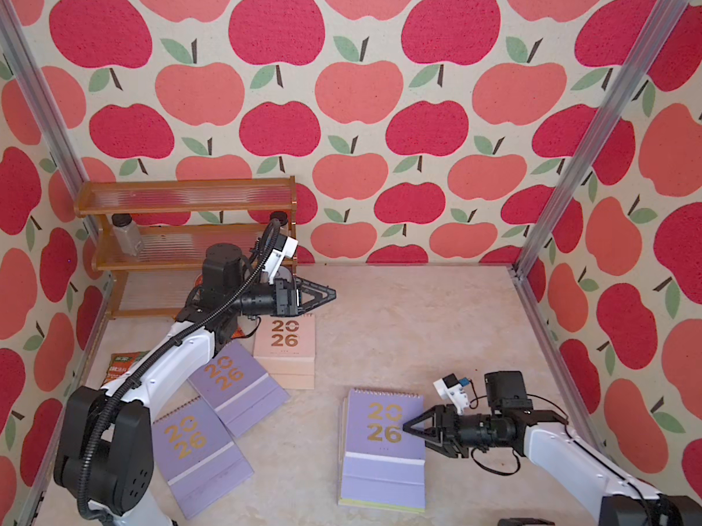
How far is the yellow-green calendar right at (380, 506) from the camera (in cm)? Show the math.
Actual size ≈ 16.3 cm
Edges: (336, 501), (424, 510)
Size in the image = √((424 - 336)² + (510 - 501)²) = 88 px
Focal length ≈ 430 px
Distance = focal length · actual size / size in the image = 430 · 16.3 / 88 = 79.6 cm
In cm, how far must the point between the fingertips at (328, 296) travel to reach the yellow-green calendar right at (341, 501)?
38.6
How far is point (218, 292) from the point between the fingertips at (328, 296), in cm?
20.2
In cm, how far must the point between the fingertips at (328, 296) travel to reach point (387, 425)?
28.9
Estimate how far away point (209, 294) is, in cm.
67.7
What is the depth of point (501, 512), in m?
0.817
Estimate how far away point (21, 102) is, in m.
0.865
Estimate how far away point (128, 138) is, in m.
0.977
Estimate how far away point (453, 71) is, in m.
0.880
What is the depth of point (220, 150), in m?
1.002
